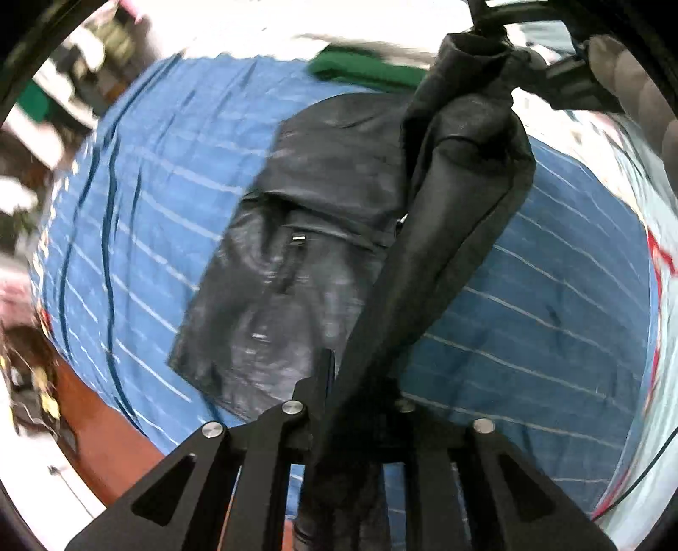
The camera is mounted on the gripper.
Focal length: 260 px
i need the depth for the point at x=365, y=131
12.1 inches

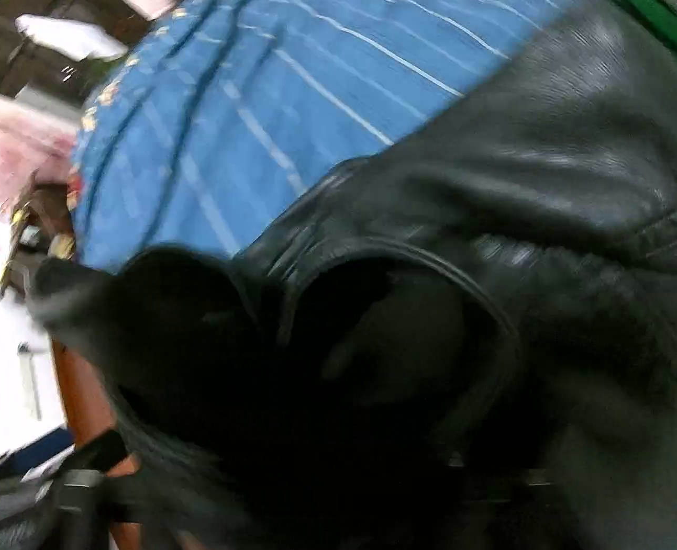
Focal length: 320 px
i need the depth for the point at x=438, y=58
7.8 inches

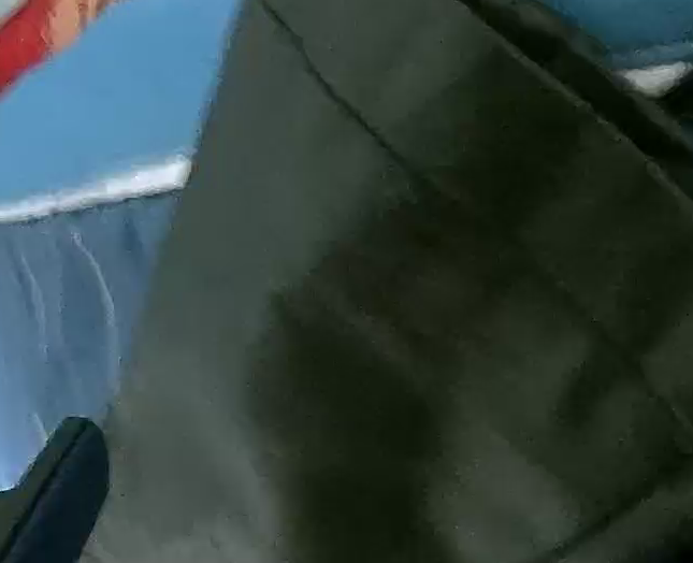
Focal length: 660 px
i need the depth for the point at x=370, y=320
4.2 inches

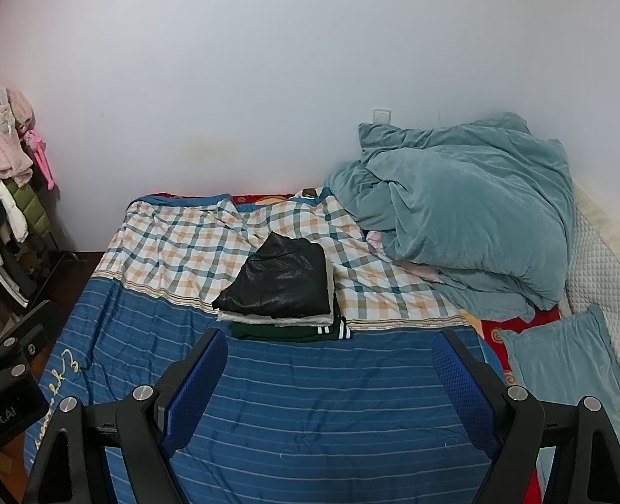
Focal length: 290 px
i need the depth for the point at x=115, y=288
40.0 inches

